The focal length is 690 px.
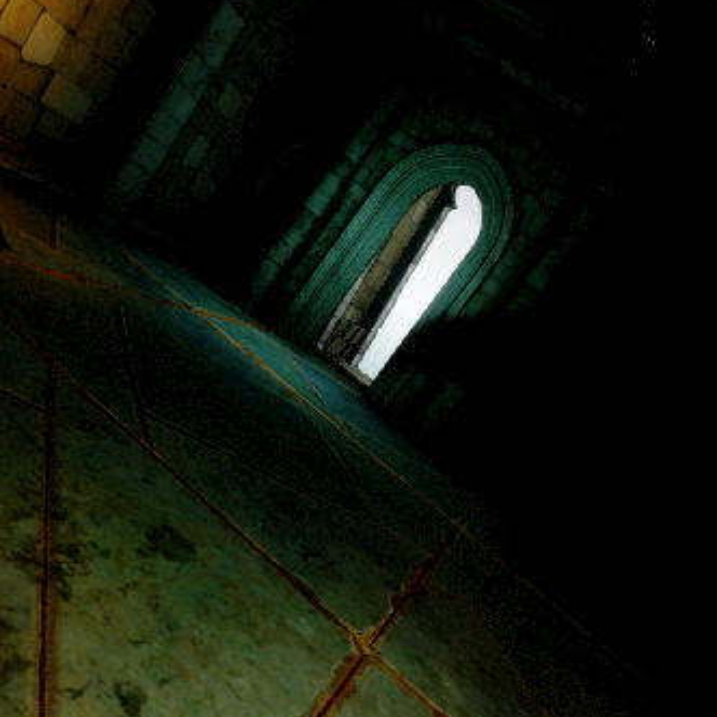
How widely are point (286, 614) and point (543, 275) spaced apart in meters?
7.90

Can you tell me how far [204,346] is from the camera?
297 inches

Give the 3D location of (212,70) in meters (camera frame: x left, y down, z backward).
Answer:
(2.04, -4.08, -9.78)

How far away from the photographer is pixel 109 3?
27.6 ft

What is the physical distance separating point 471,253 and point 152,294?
5.22 m

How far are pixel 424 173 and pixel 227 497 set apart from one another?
8047 mm

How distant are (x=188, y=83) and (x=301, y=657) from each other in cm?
835

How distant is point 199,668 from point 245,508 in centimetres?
169

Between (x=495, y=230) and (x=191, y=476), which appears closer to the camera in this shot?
(x=191, y=476)

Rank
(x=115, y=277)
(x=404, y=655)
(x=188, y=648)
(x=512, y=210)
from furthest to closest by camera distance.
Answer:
(x=512, y=210) → (x=115, y=277) → (x=404, y=655) → (x=188, y=648)

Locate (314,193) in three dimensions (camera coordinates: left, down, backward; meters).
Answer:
(0.72, -2.74, -11.41)

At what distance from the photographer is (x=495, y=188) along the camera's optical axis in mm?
10790

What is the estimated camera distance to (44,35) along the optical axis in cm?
794

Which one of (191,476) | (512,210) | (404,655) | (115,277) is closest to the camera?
(404,655)

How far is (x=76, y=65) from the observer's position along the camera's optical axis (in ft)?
28.0

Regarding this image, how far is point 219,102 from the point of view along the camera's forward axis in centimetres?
1117

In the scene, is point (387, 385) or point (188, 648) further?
point (387, 385)

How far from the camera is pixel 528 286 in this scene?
10441 mm

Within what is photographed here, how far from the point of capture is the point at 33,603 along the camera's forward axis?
2.57 meters

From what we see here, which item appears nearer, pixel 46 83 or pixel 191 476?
pixel 191 476

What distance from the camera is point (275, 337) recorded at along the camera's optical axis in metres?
11.0

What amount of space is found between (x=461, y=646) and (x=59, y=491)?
293cm

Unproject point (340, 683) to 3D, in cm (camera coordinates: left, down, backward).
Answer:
(9, 159, -340)
